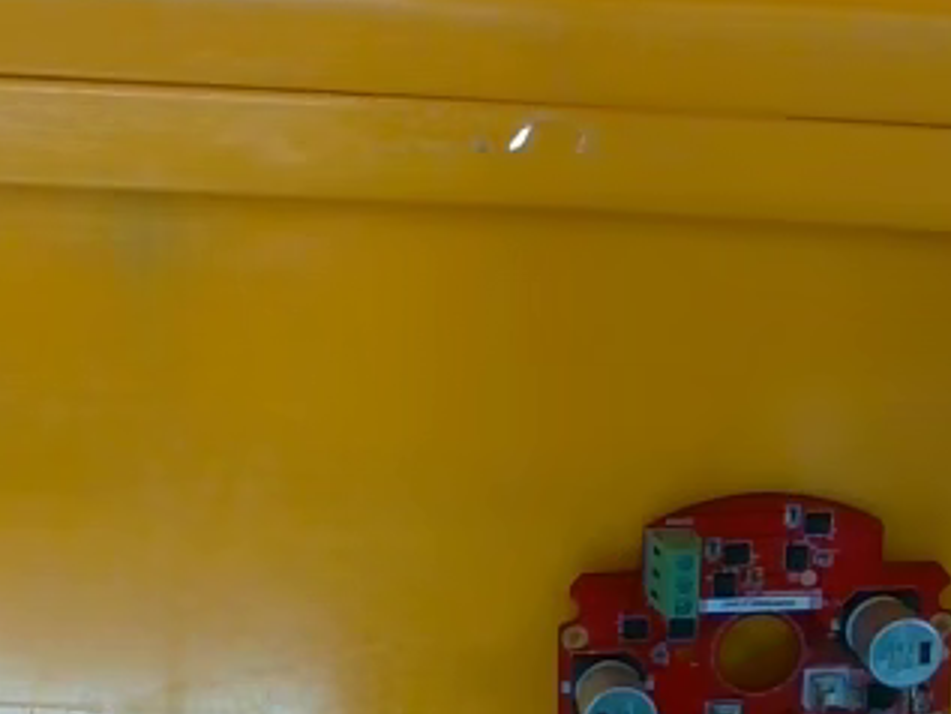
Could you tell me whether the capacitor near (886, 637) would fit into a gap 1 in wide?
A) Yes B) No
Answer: A)
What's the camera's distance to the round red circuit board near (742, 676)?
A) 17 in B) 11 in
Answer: B)
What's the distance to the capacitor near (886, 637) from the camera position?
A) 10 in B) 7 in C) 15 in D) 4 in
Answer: A)
